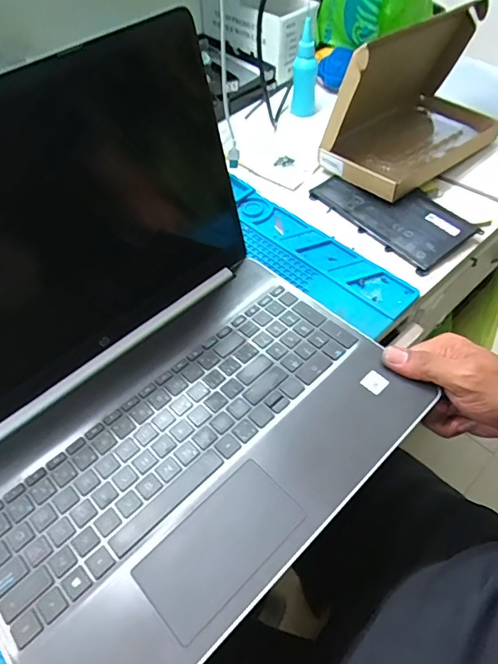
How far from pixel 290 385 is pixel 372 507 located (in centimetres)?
25.6

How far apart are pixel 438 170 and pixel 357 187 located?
121 mm

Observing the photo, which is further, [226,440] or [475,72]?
[475,72]

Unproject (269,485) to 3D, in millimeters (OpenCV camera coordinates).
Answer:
(15, 116, 347)

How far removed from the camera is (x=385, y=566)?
55.4 cm

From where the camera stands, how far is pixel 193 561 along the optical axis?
0.32 metres

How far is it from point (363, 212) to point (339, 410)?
10.77 inches

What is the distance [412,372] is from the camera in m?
0.39

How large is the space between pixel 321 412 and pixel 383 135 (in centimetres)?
46.5

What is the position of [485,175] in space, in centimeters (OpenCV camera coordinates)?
(32.7, -21.6, 63.7)

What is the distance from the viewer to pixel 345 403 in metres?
0.39

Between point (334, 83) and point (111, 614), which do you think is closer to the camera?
point (111, 614)

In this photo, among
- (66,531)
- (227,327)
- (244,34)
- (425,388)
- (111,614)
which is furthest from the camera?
(244,34)

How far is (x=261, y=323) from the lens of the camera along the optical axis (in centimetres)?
44.5

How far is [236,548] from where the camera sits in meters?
0.33

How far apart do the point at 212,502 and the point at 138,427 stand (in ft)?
0.29

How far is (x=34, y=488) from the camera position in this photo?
13.99 inches

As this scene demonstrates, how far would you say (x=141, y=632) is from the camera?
0.967 feet

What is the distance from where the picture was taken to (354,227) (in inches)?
21.39

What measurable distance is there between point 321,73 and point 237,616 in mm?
798

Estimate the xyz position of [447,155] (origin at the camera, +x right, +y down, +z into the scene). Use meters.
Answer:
(0.259, -0.230, 0.602)

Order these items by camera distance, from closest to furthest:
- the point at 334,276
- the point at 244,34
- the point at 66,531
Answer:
1. the point at 66,531
2. the point at 334,276
3. the point at 244,34

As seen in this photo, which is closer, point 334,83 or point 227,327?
point 227,327
